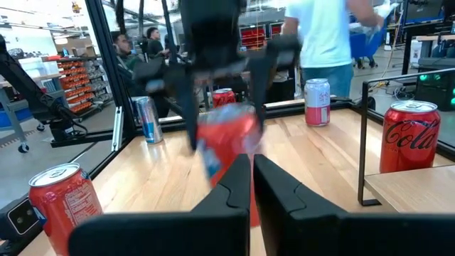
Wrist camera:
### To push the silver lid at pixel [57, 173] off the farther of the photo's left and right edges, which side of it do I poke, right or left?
left

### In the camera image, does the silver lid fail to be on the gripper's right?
yes

